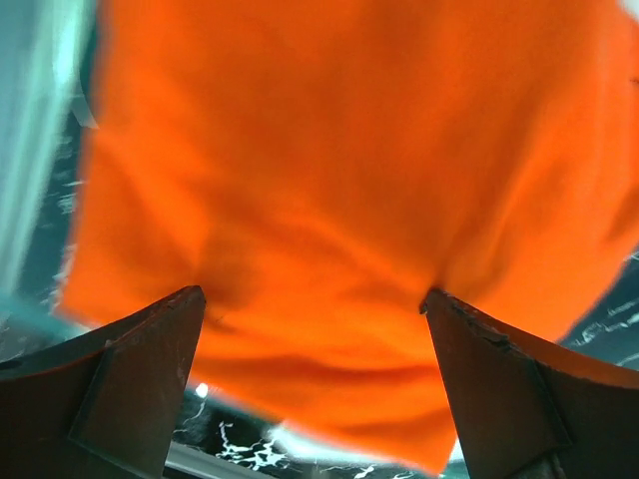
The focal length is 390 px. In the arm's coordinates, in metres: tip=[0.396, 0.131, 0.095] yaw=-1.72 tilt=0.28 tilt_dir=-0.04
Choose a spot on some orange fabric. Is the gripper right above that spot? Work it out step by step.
Orange fabric: pixel (316, 162)
Spot straight below the gripper: (316, 290)
Error right in the picture ≈ -0.001 m
Error up in the picture ≈ 0.047 m
Picture right, in the arm's axes = (cos(yaw), sin(yaw)) = (cos(-1.72), sin(-1.72)) = (-0.149, -0.989)
Picture up, in the arm's axes = (-sin(yaw), cos(yaw)) = (0.989, -0.149)
Move = error right × picture right + error up × picture up = -0.001 × (-0.149, -0.989) + 0.047 × (0.989, -0.149) = (0.047, -0.006) m
Target = tip + move = (0.396, 0.131) + (0.047, -0.006) = (0.443, 0.125) m
Length of the move = √(0.047² + (-0.006)²) = 0.047 m
Lined up (within 0.02 m)? 0.047 ≥ 0.02, so no
